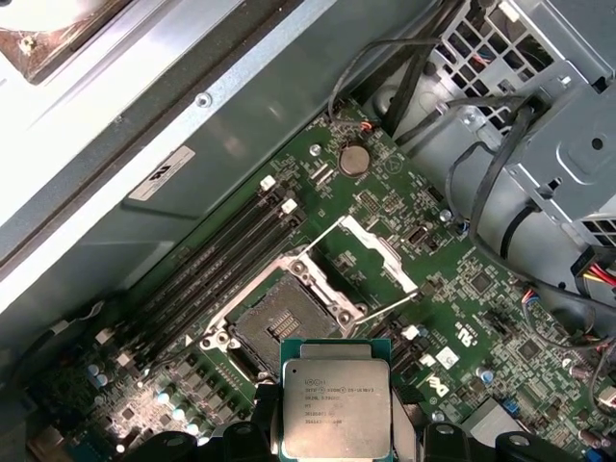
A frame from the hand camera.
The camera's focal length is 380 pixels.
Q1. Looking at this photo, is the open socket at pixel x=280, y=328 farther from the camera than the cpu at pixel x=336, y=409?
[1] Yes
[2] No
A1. [1]

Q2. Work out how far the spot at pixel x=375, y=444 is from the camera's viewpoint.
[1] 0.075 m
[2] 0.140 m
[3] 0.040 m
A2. [2]

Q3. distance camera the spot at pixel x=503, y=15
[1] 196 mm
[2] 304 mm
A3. [1]

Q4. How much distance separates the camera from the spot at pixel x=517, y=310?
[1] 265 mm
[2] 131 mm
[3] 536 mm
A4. [1]

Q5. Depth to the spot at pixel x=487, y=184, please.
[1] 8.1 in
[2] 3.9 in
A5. [1]

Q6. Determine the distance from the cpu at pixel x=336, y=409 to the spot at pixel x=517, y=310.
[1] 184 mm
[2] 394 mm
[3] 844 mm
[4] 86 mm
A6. [1]

